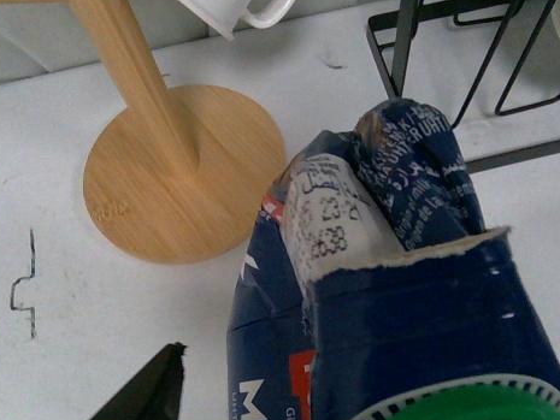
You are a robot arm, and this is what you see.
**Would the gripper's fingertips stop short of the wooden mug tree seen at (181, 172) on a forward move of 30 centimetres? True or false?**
false

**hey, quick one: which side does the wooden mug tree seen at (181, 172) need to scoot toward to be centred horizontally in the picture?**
right

